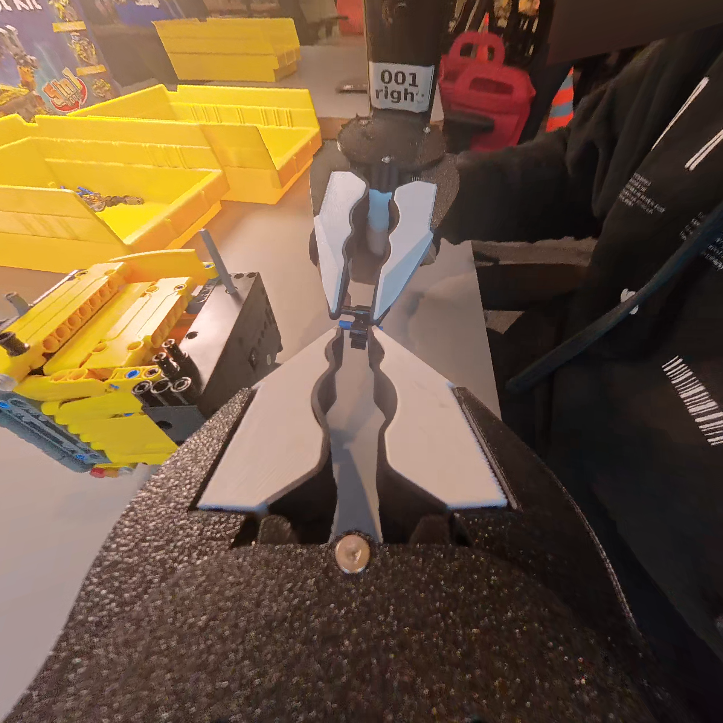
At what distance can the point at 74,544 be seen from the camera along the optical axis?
179 mm

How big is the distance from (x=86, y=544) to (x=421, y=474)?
223mm

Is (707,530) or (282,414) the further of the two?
(707,530)

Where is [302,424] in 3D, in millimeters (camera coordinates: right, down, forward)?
(-16, 17, 83)

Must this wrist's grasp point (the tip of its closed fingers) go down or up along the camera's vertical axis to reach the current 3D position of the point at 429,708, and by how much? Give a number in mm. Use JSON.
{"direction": "down", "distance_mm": 57}

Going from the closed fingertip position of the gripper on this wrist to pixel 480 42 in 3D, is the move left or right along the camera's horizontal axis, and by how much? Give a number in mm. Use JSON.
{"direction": "right", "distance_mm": 392}

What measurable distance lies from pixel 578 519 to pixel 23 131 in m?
0.722

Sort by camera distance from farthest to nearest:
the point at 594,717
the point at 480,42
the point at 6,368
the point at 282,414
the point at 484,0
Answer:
1. the point at 484,0
2. the point at 480,42
3. the point at 6,368
4. the point at 282,414
5. the point at 594,717

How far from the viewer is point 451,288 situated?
0.332 metres

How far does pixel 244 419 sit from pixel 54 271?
17.16 inches

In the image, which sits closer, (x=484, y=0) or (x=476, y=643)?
(x=476, y=643)

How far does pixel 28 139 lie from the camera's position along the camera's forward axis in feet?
1.402

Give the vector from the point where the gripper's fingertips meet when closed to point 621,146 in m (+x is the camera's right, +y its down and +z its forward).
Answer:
(0.204, -0.155, 0.086)

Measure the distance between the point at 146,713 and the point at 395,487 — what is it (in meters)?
0.050

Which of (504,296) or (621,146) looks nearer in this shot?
(621,146)

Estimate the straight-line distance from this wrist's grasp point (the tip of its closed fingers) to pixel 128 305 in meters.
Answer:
0.125

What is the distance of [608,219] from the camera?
8.63 inches

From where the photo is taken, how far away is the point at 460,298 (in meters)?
0.320

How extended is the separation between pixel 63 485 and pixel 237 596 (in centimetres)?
23.9

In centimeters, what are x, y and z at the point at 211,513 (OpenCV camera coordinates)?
(-3.1, 3.1, 6.2)

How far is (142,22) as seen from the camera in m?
0.677

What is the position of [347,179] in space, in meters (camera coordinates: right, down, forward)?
(-0.009, -0.114, 0.190)

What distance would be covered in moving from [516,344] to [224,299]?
0.248 metres

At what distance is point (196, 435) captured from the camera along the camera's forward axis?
7.9cm

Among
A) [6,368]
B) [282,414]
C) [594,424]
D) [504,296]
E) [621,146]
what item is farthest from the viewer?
[504,296]

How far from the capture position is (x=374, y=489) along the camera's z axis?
0.198 m

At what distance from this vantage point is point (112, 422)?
0.464ft
